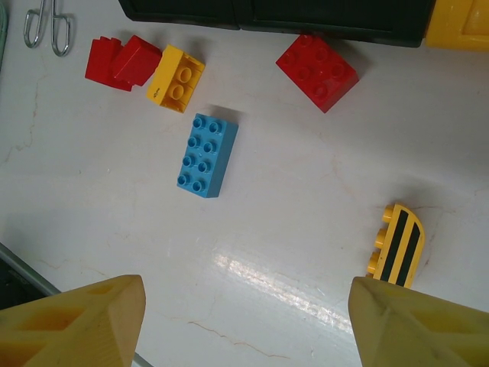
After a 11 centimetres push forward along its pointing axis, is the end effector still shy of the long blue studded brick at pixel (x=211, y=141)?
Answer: yes
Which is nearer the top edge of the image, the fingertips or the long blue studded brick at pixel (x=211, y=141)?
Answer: the long blue studded brick at pixel (x=211, y=141)
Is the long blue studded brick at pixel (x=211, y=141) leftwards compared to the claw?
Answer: yes
